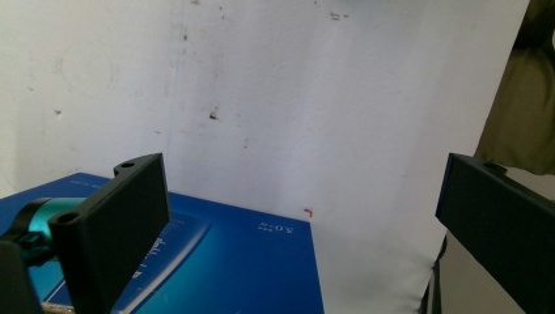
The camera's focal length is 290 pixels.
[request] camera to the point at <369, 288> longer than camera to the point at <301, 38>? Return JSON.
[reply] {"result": true}
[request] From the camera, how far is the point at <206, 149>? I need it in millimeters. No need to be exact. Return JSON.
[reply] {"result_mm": 283}
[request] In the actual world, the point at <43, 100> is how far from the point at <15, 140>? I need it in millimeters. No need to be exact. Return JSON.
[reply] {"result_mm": 55}
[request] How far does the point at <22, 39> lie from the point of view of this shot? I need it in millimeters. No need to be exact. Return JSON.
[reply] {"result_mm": 266}
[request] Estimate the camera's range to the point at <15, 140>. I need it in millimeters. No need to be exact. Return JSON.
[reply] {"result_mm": 287}
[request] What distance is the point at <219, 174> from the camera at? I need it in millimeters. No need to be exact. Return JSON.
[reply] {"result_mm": 288}
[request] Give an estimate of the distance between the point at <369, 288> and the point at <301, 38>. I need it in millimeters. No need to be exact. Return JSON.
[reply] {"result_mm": 269}
